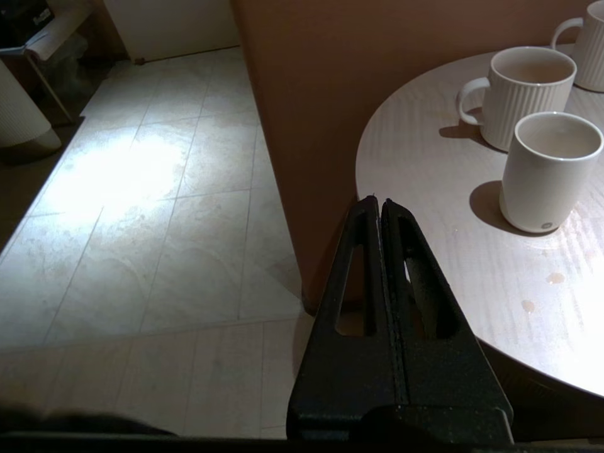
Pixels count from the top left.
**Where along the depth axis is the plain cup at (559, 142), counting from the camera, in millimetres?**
About 395mm

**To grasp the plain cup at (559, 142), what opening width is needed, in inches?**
About 2.8in

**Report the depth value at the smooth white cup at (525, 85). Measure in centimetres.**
About 44.1cm

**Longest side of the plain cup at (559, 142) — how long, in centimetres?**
About 11.8cm

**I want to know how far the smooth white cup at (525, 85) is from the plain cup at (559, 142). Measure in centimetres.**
About 8.6cm

